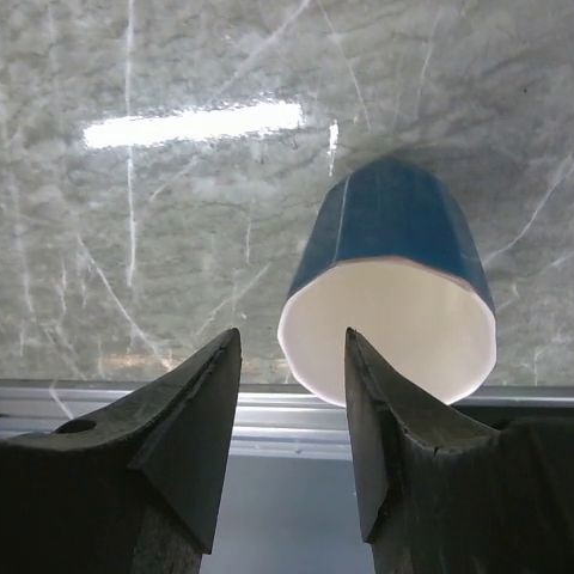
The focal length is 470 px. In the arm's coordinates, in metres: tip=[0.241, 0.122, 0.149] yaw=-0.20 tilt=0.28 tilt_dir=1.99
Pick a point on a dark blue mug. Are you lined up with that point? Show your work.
Dark blue mug: at (389, 269)
Spot straight below the gripper: (303, 295)
Error right in the image ~ 0.029 m
Error up in the image ~ 0.014 m
Image right, in the arm's axes = (cos(yaw), sin(yaw)) = (cos(-0.20), sin(-0.20)) = (0.980, -0.199)
Image up, in the arm's axes = (-sin(yaw), cos(yaw)) = (0.199, 0.980)
Move = error right * image right + error up * image up = 0.029 * (0.980, -0.199) + 0.014 * (0.199, 0.980) = (0.031, 0.008) m
Goal = tip + move = (0.241, 0.122) + (0.031, 0.008) = (0.272, 0.130) m
Distance to move = sqrt(0.031**2 + 0.008**2) = 0.032 m
Lined up (within 0.02 m)? 0.032 >= 0.02, so no
